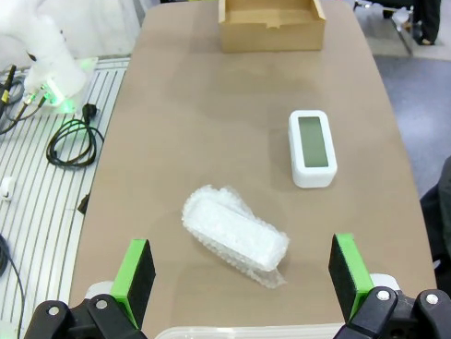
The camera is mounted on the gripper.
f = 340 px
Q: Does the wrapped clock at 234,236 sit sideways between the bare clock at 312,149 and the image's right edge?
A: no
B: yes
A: A
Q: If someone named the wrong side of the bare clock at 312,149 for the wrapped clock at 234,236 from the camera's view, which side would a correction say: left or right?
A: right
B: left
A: B
